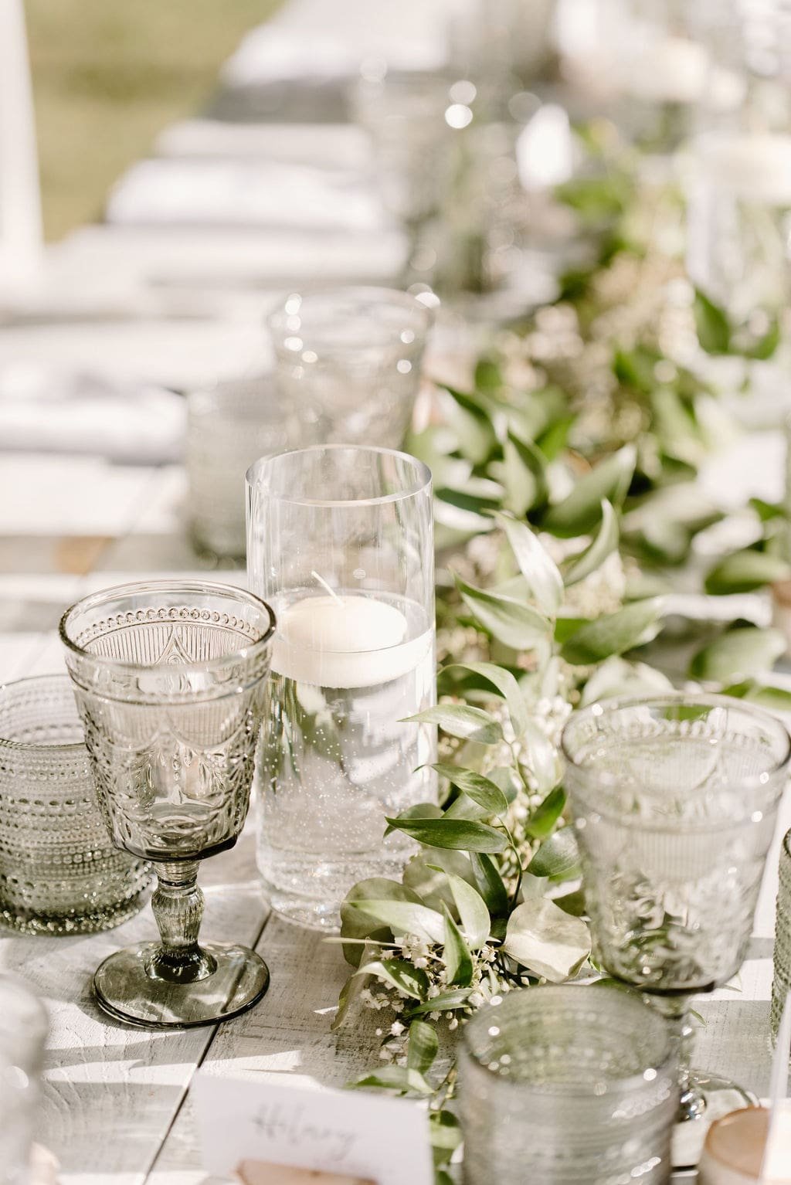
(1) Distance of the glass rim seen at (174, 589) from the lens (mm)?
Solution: The camera is 907 mm from the glass rim seen at (174, 589).
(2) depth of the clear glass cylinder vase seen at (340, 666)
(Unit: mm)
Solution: Depth: 904 mm.
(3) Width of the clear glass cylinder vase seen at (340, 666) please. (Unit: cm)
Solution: roughly 7 cm
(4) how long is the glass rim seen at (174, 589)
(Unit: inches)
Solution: I'd guess 3 in.
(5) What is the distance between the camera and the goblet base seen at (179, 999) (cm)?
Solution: The depth is 89 cm.
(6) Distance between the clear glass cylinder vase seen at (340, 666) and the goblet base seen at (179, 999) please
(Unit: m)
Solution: Approximately 0.15 m.
